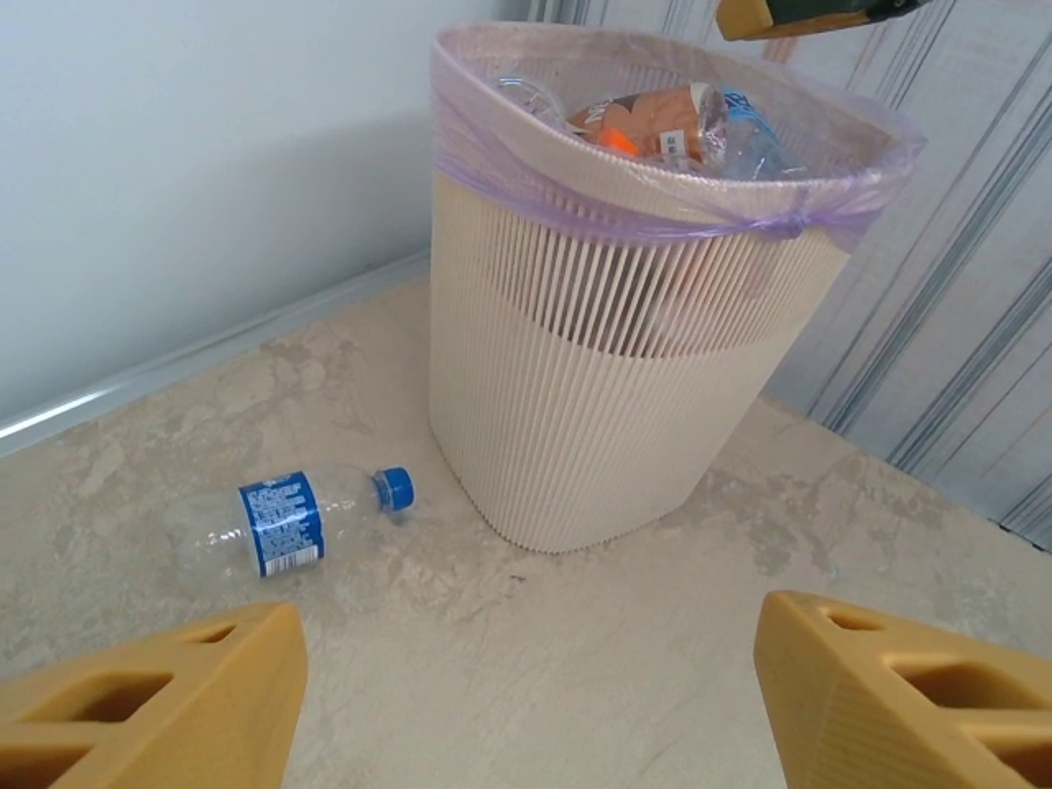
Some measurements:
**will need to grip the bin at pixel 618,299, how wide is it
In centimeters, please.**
~24.5 cm

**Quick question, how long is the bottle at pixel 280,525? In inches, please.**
~6.1 in

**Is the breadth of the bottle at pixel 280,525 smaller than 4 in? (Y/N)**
Y

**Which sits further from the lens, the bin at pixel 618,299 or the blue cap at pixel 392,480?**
the blue cap

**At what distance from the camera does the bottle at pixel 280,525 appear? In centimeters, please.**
~39.8 cm

